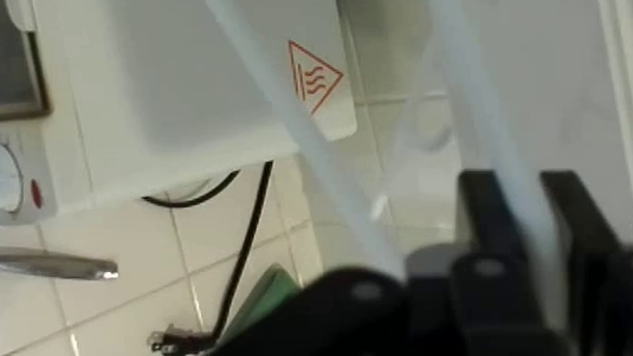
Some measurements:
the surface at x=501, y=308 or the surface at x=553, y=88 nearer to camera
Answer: the surface at x=501, y=308
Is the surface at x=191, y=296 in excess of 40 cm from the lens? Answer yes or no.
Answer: yes
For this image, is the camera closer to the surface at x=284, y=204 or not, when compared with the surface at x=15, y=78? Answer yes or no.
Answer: no
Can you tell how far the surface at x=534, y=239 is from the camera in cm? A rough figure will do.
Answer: approximately 15 cm
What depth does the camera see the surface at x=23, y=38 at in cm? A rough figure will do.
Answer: approximately 46 cm
